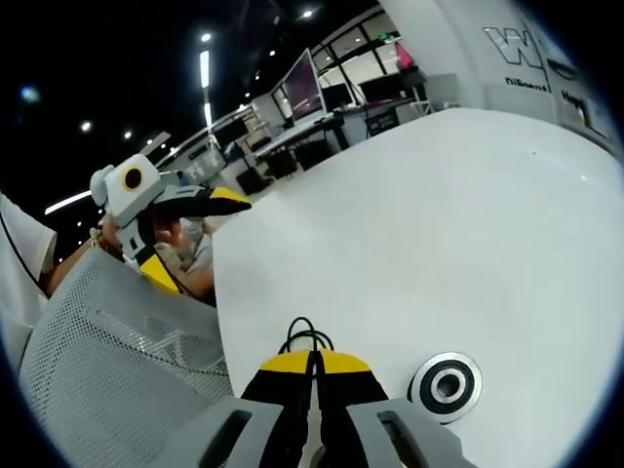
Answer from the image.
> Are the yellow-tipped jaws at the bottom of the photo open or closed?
The jaws are closed, with their tips together.
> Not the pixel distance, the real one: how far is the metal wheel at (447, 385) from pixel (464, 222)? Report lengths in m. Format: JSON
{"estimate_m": 0.164}
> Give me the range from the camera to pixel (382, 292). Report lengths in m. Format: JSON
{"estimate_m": 0.161}
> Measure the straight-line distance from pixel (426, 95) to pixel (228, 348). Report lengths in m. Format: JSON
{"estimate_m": 2.658}
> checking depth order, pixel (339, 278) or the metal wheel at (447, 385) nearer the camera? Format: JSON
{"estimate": "metal wheel at (447, 385)"}
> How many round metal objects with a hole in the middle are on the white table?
Just one.
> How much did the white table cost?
Can't tell from the photo.
